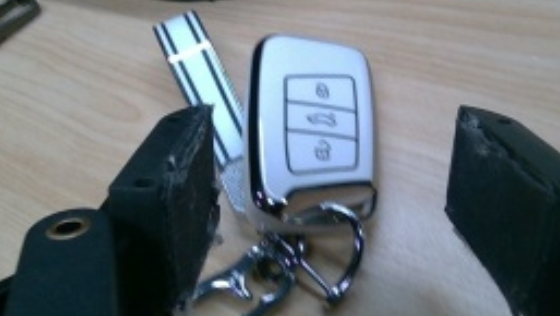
### Range to the striped tag @ column 197, row 77? Measure in cm.
Approx. 15.4 centimeters.

### Range to the spot at column 327, row 232? Measure in cm.
Approx. 13.5 centimeters.

### Range to the silver key fob @ column 317, row 125? Measure in cm.
Approx. 13.2 centimeters.

### Range to the spot at column 68, row 184? Measure in cm.
Approx. 16.2 centimeters.

### Range to the spot at column 59, row 81? Measure in cm.
Approx. 19.3 centimeters.

